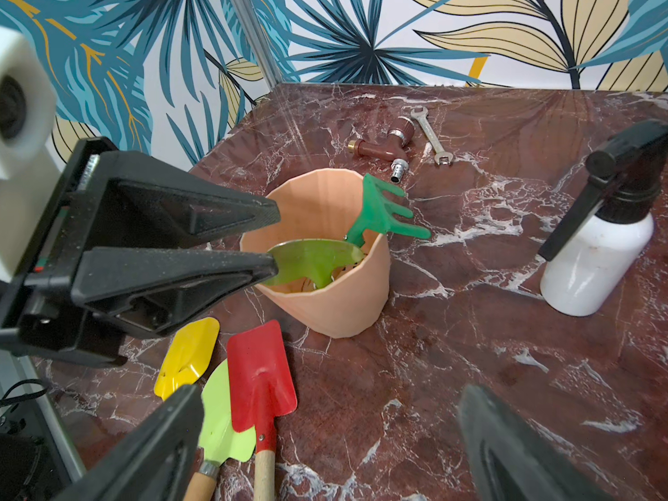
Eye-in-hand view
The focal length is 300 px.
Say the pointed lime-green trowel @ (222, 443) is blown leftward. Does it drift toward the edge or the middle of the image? The edge
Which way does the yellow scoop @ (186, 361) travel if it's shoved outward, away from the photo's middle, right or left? Left
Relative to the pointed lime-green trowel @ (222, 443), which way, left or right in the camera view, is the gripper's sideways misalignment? Right
